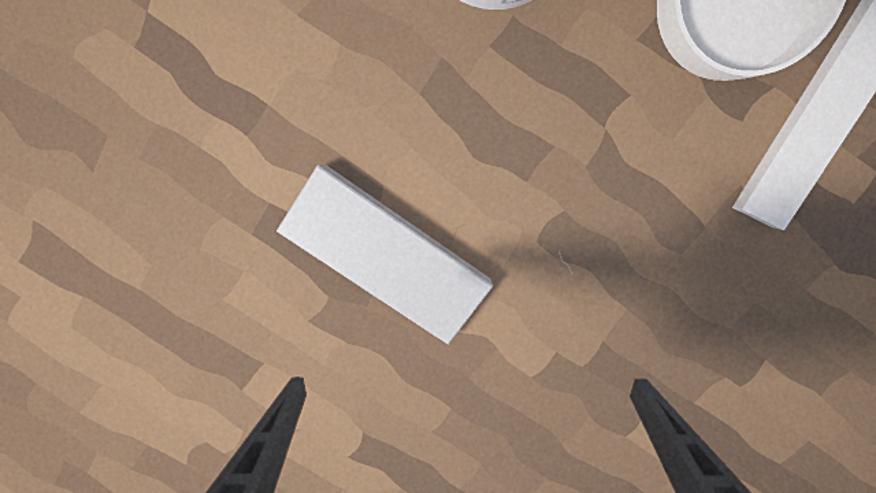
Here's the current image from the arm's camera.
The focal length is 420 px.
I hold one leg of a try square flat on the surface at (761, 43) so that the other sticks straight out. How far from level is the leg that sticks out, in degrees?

90

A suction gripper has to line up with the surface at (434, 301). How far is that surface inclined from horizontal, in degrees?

0

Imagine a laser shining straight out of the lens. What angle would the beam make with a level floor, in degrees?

77

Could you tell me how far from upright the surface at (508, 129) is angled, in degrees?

90

